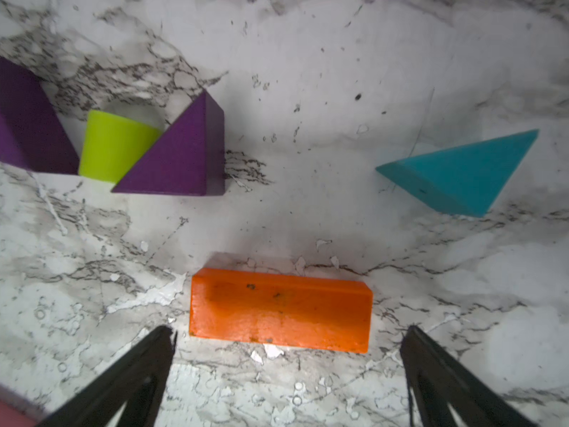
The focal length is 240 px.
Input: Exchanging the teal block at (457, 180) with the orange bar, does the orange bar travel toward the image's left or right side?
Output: right
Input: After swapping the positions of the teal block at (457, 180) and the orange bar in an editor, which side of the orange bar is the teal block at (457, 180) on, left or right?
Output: left
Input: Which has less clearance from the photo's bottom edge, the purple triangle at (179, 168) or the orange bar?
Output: the orange bar
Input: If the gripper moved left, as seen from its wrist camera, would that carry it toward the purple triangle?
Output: yes
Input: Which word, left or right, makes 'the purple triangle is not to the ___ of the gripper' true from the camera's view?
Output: right
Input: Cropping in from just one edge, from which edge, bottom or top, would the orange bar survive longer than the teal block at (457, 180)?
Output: top
